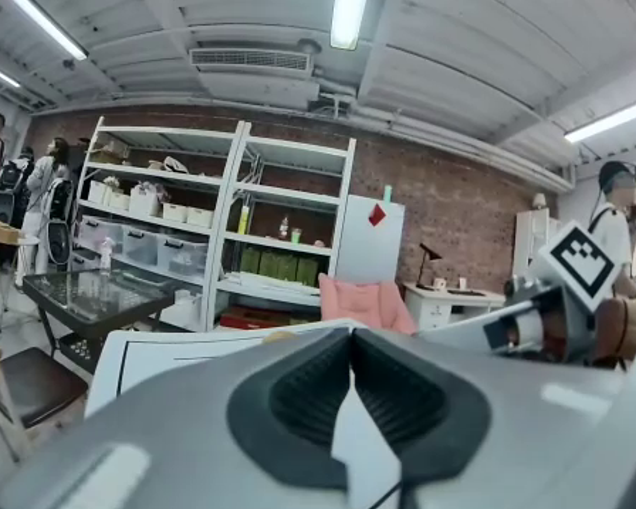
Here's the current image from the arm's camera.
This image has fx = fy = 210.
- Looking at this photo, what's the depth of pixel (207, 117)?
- approx. 8 feet
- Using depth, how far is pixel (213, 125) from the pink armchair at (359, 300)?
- approx. 9 feet
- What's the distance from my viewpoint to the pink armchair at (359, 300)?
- approx. 5 feet
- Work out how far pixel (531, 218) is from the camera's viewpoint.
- approx. 7 feet
